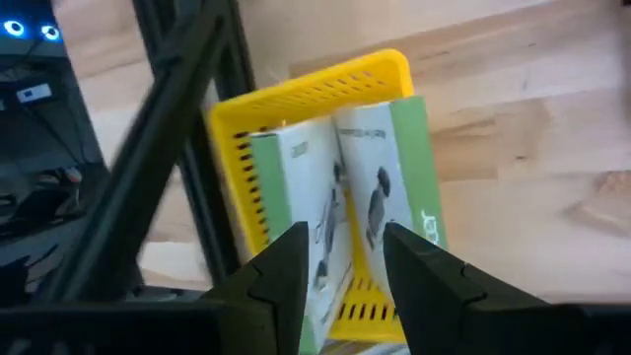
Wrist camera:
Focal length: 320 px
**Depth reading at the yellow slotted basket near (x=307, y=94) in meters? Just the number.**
0.178

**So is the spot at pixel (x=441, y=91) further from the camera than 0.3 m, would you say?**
No

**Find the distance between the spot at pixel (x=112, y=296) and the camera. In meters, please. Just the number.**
0.132

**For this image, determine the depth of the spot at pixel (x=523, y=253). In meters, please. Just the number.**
0.210

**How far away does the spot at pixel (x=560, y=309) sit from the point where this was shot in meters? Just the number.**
0.039

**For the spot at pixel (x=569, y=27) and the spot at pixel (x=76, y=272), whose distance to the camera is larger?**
spot at pixel (x=569, y=27)

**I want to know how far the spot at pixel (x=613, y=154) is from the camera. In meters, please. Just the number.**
0.175

